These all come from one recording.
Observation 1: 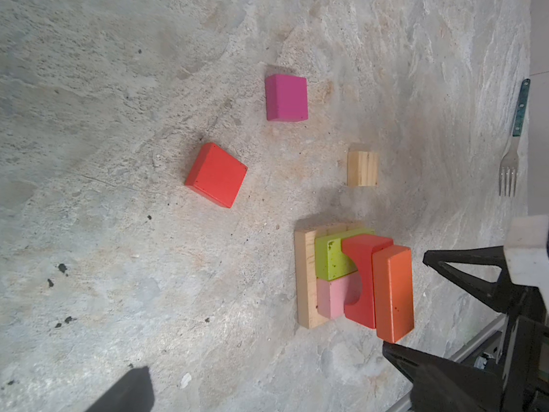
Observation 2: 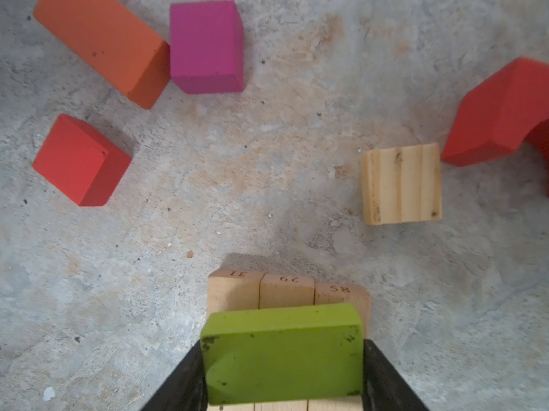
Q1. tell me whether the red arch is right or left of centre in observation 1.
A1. Right.

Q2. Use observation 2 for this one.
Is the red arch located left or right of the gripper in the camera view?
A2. Right.

